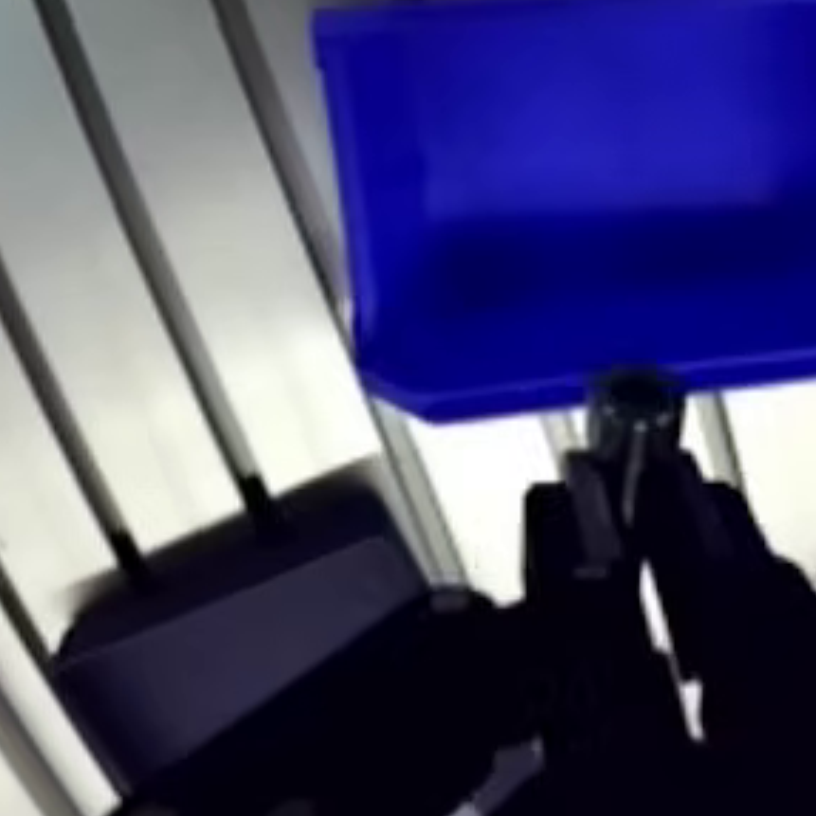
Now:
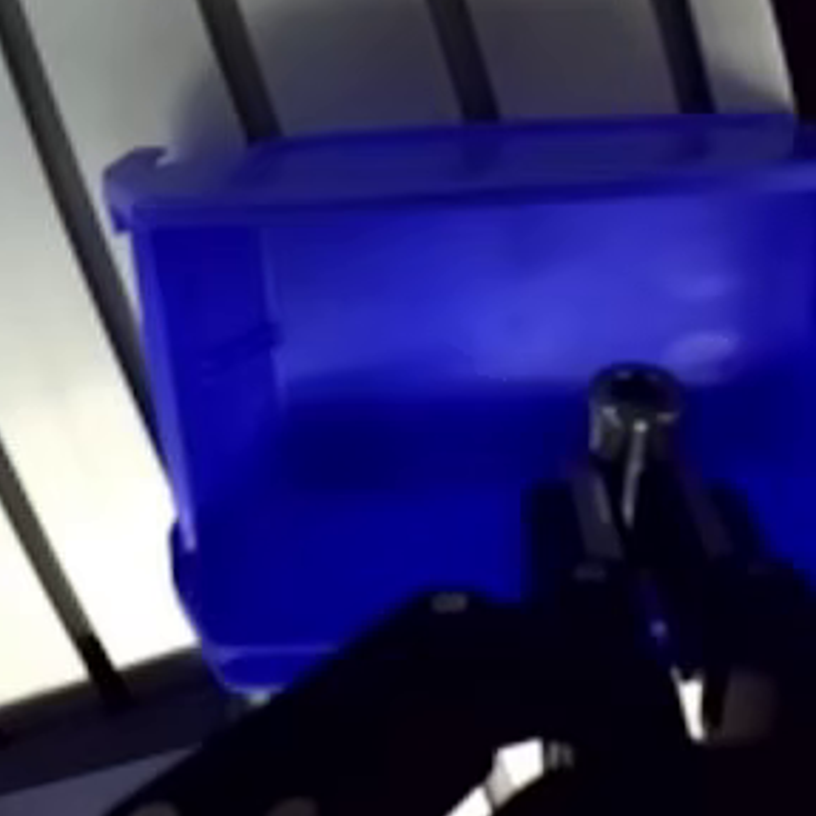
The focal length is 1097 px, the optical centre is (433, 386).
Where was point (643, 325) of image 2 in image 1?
[720, 144]
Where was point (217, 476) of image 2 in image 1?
[395, 266]
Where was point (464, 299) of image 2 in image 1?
[578, 126]
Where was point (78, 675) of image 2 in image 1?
[235, 508]
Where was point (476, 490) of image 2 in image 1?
[596, 286]
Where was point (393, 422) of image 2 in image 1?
[523, 234]
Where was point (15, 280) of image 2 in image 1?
[194, 128]
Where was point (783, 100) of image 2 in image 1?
out of view
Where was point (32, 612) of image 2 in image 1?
[194, 445]
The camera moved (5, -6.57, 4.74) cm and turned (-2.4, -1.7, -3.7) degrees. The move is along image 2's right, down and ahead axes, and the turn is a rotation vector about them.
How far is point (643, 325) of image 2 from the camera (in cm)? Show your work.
Same point in image 1: (720, 144)
Lens distortion: too large to triangulate
Estimated depth ≈ 26.6 cm
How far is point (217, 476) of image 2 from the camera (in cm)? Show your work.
Same point in image 1: (395, 266)
Lens distortion: small
Corrected for the turn = (395, 266) rotated by (2.4, 1.7, 3.7) degrees = (437, 218)
Disparity in y = 218 − 476 = -258 px
Pixels from centre = 218 − 386 = -168 px
Depth = (focal length × move down − pixels from centre × move ahead) / disparity = (1097 × (-6.57) − (-168) × 4.74) / (-258) = (-7207.29 − (-796.32)) / (-258) = -6410.97 / (-258) = 24.8 cm
